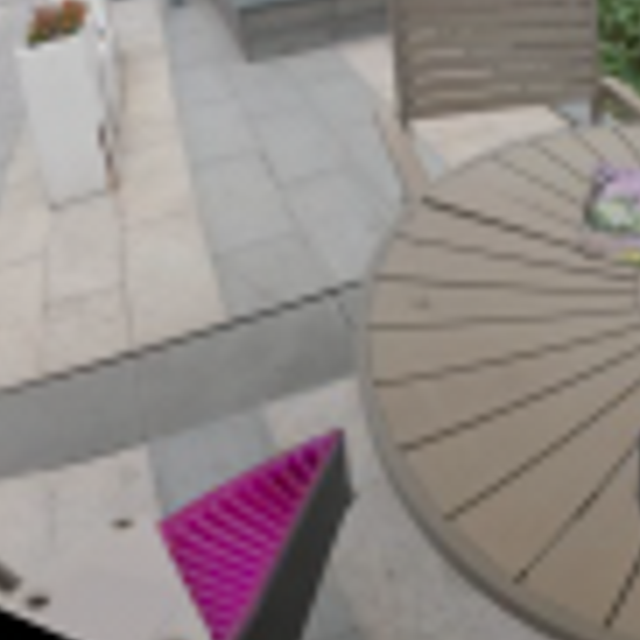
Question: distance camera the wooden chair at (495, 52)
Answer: about 124.5 cm

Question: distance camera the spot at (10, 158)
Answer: about 276.6 cm

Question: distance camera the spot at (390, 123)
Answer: about 121.4 cm

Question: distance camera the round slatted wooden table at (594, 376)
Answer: about 54.1 cm

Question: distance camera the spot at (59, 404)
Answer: about 169.9 cm

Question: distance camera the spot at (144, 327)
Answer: about 188.3 cm

